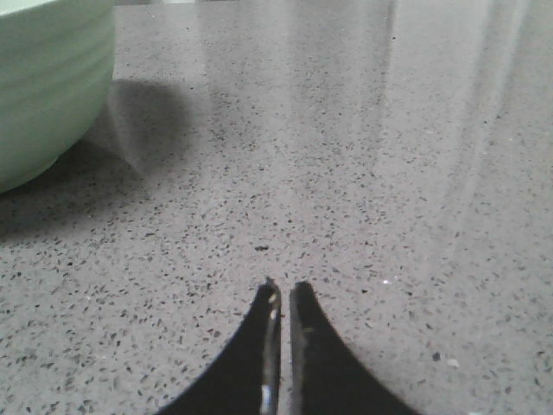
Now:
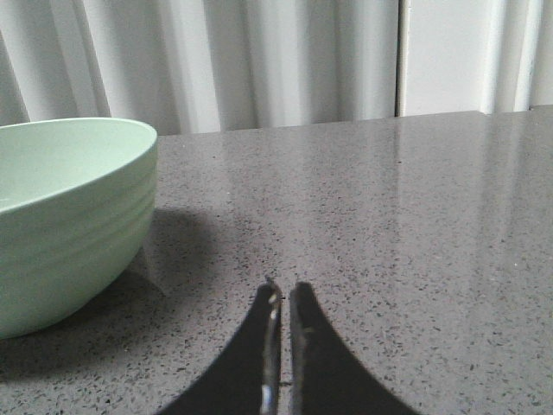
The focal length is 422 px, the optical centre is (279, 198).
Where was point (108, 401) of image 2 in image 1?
[70, 264]
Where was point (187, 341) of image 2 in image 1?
[156, 208]
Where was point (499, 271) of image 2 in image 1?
[493, 145]
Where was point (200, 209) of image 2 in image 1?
[171, 81]
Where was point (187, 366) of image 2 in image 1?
[156, 231]
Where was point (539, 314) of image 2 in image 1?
[531, 187]
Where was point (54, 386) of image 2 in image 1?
[11, 250]
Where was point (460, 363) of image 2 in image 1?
[444, 230]
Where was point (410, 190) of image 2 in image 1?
[404, 66]
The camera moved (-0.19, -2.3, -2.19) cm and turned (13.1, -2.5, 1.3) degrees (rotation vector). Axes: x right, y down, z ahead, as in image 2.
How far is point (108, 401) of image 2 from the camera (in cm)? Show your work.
Match in image 1: (70, 264)
Lens distortion: small
Corrected for the turn = (70, 264) rotated by (-13.1, 2.5, -1.3) degrees = (82, 371)
Disparity in y = 371 - 401 = -30 px
Pixels from centre = 371 - 198 = 173 px
Depth = (focal length · move down - pixels from centre · move ahead) / disparity = (422 · (-2.3) - 173 · (-2.19)) / (-30) = (-970.6 - (-378.87)) / (-30) = -591.73 / (-30) = 19.7 cm
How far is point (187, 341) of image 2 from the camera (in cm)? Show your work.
Match in image 1: (156, 208)
Lens distortion: small
Corrected for the turn = (156, 208) rotated by (-13.1, 2.5, -1.3) degrees = (173, 309)
Disparity in y = 309 - 341 = -32 px
Pixels from centre = 309 - 198 = 111 px
Depth = (focal length · move down - pixels from centre · move ahead) / disparity = (422 · (-2.3) - 111 · (-2.19)) / (-32) = (-970.6 - (-243.09)) / (-32) = -727.51 / (-32) = 22.7 cm
